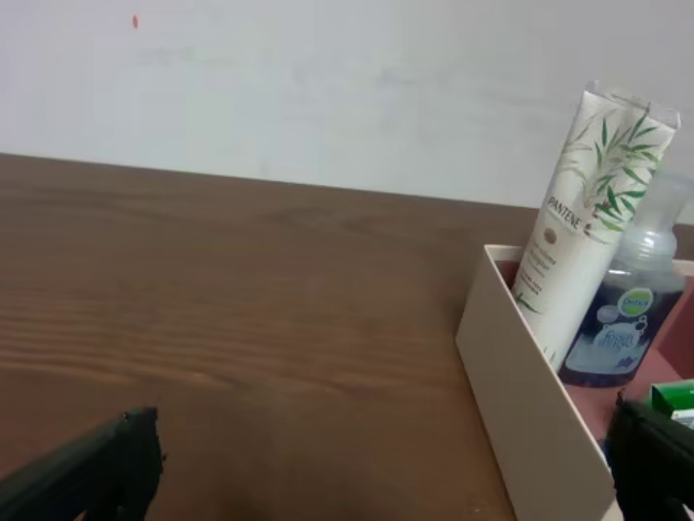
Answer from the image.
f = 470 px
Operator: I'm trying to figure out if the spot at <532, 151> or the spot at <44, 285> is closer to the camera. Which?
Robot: The spot at <44, 285>.
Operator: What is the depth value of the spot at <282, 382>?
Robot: Roughly 32.5 cm.
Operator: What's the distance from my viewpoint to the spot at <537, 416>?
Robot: Roughly 23.2 cm.
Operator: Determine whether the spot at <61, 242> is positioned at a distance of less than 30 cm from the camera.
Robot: No.
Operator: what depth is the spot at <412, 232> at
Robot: Roughly 53.6 cm.
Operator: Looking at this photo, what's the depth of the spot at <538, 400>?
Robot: Roughly 23.3 cm.
